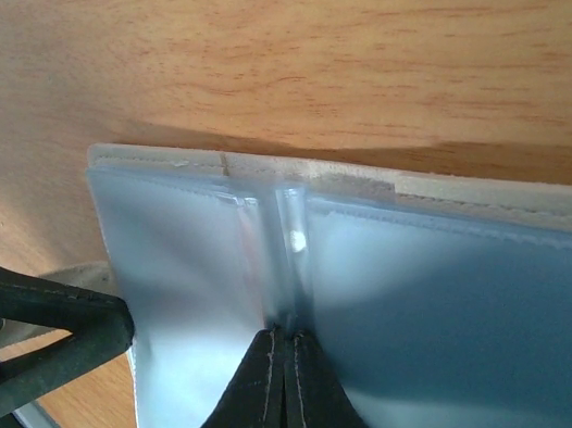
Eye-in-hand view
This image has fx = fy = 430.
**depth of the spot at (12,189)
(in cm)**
19 cm.

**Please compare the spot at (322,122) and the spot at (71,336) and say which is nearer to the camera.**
The spot at (322,122).

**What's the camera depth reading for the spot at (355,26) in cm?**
7 cm.

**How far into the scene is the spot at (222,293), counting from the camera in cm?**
10 cm.

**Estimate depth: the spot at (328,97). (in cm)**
8 cm.

